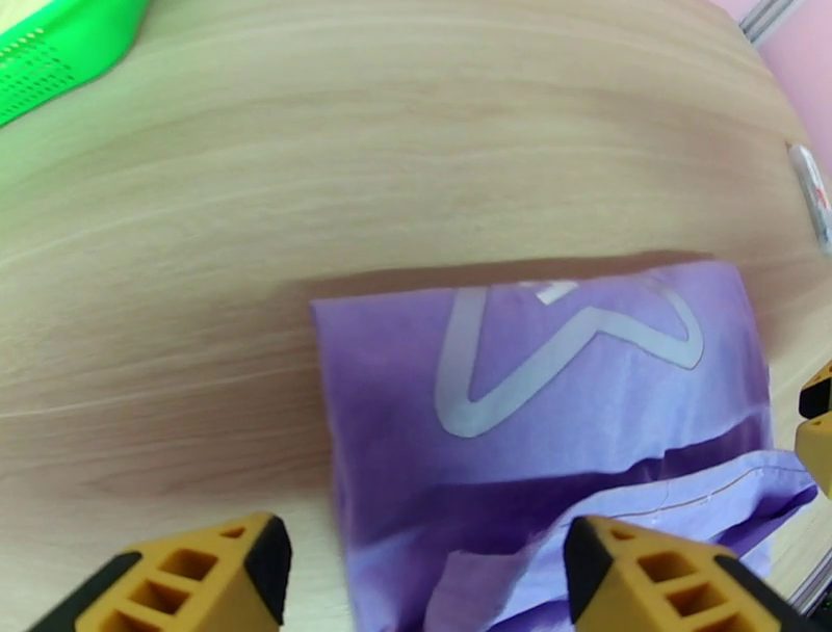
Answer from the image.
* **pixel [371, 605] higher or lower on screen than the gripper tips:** Lower
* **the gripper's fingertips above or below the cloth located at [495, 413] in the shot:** Below
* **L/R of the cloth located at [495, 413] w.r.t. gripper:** Right
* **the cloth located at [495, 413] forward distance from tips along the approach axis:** 6 centimeters
